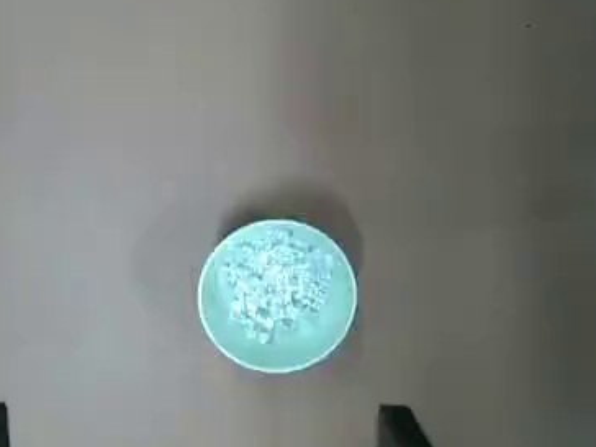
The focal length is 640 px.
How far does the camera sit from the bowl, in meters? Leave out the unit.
0.572
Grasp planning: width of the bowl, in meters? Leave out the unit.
0.138
